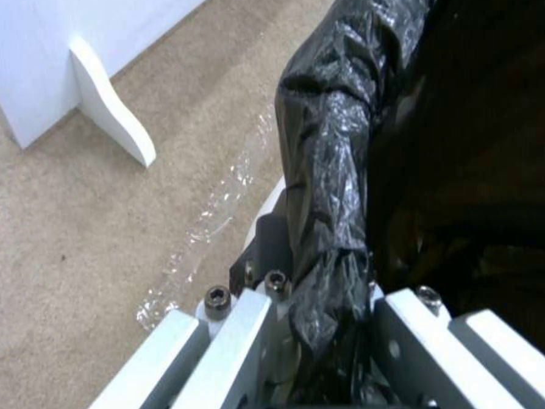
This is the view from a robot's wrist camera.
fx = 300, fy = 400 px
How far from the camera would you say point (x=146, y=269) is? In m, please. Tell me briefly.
Estimated at 0.438 m.
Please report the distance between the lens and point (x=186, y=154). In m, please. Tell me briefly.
That's 0.536 m.
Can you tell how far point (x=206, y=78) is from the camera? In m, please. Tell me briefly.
I'd say 0.621 m.
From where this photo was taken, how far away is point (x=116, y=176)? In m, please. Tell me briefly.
Roughly 0.482 m from the viewpoint.
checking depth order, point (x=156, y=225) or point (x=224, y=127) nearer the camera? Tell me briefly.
Point (x=156, y=225) is the nearer one.
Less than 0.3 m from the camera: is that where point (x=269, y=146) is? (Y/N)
N
